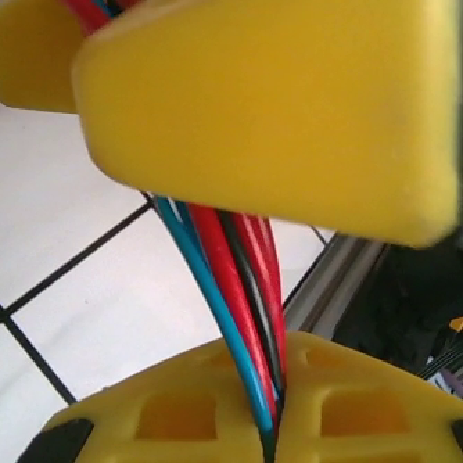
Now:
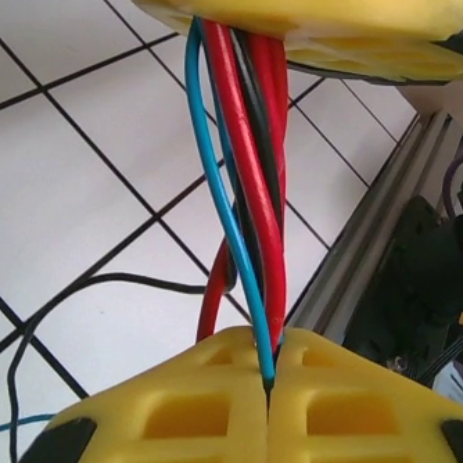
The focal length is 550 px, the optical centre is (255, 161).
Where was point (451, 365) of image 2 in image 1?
[439, 373]
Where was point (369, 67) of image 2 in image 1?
moved
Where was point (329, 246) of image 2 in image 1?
[325, 241]
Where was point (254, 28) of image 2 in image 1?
moved
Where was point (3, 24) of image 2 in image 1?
out of view
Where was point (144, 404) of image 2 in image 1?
on the gripper
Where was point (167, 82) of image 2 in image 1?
hidden
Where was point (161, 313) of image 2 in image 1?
[147, 305]
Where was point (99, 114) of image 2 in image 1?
hidden
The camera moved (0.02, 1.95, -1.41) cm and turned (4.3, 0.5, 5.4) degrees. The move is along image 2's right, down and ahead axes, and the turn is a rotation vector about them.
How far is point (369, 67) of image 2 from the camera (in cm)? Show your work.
In image 1: it moved, so can't triangulate
Depth by eye ~ 9.5 cm
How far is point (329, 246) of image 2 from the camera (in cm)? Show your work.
In image 1: (325, 241)
Lens distortion: small
With the camera's turn undone = (325, 241) rotated by (-4.3, -0.5, -5.4) degrees = (330, 277)
Shift in y = 277 - 246 = 31 px
Pixels from centre = 277 - 161 = 116 px
Depth = (focal length * move down - pixels from centre * move ahead) / shift = (550 * 1.95 - 116 * (-1.41)) / 31 = (1072.5 - (-163.56)) / 31 = 1236.06 / 31 = 39.9 cm
